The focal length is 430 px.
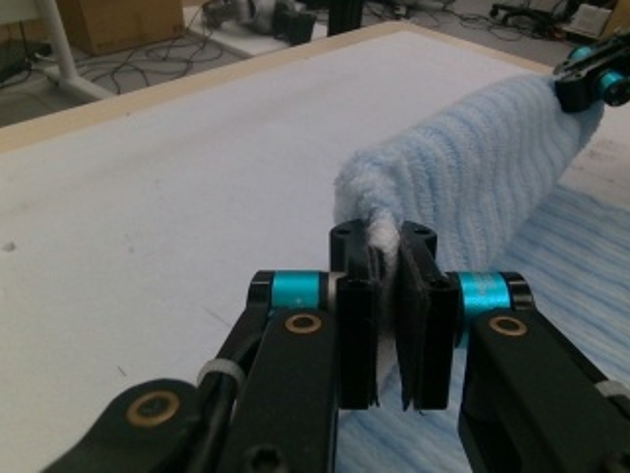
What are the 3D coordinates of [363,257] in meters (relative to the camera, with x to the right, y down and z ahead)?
(0.010, 0.004, 0.085)

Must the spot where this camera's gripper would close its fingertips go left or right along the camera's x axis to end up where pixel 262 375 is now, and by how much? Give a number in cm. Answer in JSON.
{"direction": "left", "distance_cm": 2.2}

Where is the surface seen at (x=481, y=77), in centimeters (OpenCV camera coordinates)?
(18.1, -17.2, 45.4)

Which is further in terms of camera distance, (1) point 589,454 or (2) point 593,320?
(2) point 593,320

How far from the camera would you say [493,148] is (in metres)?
0.18

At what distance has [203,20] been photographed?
238.4 centimetres

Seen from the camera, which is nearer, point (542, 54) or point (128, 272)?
point (128, 272)

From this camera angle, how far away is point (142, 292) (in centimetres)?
20.4

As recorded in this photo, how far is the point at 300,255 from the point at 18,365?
12.9cm

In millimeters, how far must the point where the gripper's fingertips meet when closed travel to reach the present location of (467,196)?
81

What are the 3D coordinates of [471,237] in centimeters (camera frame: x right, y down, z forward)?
(6.6, 0.0, 17.6)

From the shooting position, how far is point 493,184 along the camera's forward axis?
0.614ft

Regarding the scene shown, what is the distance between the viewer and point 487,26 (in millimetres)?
2952

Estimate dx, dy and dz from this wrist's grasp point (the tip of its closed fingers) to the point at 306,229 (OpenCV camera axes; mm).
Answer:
(-20, -11, 132)

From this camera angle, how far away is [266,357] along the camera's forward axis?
0.06 metres

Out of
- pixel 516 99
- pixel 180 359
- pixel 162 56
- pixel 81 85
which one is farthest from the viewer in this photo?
pixel 162 56

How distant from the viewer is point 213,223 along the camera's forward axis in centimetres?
24.4

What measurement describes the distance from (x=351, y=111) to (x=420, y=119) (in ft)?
0.20

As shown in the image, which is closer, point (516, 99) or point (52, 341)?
point (52, 341)

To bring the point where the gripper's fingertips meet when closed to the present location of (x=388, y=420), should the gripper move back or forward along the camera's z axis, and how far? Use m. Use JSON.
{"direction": "forward", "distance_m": 0.049}

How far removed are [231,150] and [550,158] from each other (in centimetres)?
20.3

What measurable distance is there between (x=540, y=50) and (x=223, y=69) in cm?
287.0

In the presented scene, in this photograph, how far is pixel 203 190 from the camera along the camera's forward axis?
0.877 feet

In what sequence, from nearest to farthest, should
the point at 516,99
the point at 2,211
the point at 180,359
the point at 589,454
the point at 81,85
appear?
the point at 589,454 → the point at 180,359 → the point at 516,99 → the point at 2,211 → the point at 81,85

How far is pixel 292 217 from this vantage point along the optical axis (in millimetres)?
252

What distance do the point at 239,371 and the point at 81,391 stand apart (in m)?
0.13

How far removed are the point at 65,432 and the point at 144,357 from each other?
3.6cm
